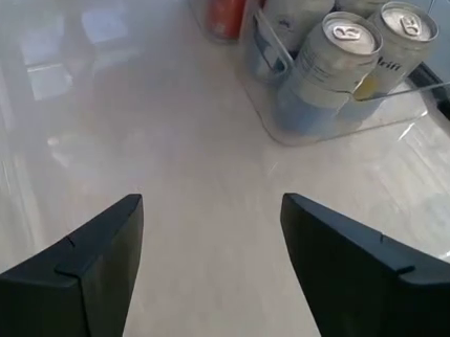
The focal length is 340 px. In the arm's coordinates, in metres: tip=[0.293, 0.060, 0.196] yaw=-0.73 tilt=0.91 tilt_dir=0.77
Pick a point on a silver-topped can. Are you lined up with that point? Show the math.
Silver-topped can: pixel (407, 27)
Where the gripper would land if it went straight down: (175, 298)
Gap right in the picture ≈ 0.207 m
Gap up in the picture ≈ 0.223 m
Picture right, in the arm's axes = (cos(yaw), sin(yaw)) = (cos(-0.73), sin(-0.73)) = (0.745, -0.667)
Picture up, in the arm's axes = (-sin(yaw), cos(yaw)) = (0.667, 0.745)
Move = gap right * picture right + gap up * picture up = 0.207 * (0.745, -0.667) + 0.223 * (0.667, 0.745) = (0.303, 0.028) m
Target = tip + move = (0.293, 0.060) + (0.303, 0.028) = (0.596, 0.088) m
Distance to move = sqrt(0.303^2 + 0.028^2) = 0.304 m
Lined up (within 0.02 m)? 0.304 >= 0.02, so no
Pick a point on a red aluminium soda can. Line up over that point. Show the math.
Red aluminium soda can: pixel (223, 28)
Where the gripper would land if it went straight down: (175, 298)
Gap right in the picture ≈ 0.056 m
Gap up in the picture ≈ 0.324 m
Picture right, in the arm's axes = (cos(yaw), sin(yaw)) = (cos(-0.73), sin(-0.73)) = (0.745, -0.667)
Picture up, in the arm's axes = (-sin(yaw), cos(yaw)) = (0.667, 0.745)
Move = gap right * picture right + gap up * picture up = 0.056 * (0.745, -0.667) + 0.324 * (0.667, 0.745) = (0.258, 0.204) m
Target = tip + move = (0.293, 0.060) + (0.258, 0.204) = (0.551, 0.264) m
Distance to move = sqrt(0.258^2 + 0.204^2) = 0.329 m
Lined up before moving (within 0.02 m)? 0.329 >= 0.02, so no
